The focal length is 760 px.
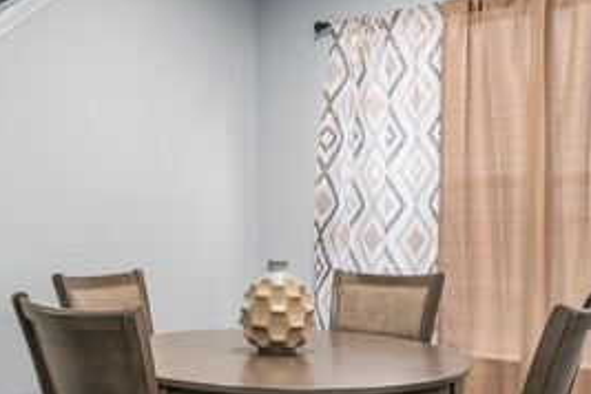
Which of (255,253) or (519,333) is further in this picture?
(255,253)

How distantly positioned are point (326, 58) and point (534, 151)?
3.89 ft

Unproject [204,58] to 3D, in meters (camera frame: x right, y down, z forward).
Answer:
(-0.48, -0.71, 3.90)

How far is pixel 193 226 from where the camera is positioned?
12.4 feet

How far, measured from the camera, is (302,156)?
4.11 m

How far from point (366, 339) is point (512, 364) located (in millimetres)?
989

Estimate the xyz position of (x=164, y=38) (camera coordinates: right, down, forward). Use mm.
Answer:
(-638, -763, 3639)

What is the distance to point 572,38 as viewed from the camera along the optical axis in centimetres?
337

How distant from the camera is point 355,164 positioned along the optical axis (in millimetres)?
3883

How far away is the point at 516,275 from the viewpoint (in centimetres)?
342

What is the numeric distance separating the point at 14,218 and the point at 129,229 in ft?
2.14

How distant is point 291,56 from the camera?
13.7 ft

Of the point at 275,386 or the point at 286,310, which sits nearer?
the point at 275,386

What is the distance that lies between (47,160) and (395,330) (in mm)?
1528

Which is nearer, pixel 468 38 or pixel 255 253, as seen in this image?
pixel 468 38

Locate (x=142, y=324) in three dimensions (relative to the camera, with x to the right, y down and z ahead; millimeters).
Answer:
(-329, 274, 1581)

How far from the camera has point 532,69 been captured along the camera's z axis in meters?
3.43

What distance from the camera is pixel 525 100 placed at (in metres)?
3.46

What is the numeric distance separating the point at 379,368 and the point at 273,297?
37 centimetres

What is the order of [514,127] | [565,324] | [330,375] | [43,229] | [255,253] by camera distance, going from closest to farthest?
[565,324]
[330,375]
[43,229]
[514,127]
[255,253]

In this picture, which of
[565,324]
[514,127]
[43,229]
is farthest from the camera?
[514,127]

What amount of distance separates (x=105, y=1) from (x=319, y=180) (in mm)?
1418

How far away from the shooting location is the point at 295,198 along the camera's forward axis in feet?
13.5
